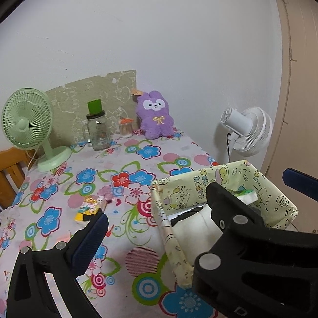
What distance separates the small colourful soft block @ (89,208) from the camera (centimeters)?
Approximately 28.4 cm
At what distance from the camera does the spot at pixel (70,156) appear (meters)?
Approximately 0.537 m
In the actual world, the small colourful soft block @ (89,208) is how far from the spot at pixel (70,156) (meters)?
Approximately 0.350 m
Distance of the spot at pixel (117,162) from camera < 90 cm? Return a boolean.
True
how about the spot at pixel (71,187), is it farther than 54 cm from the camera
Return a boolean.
False
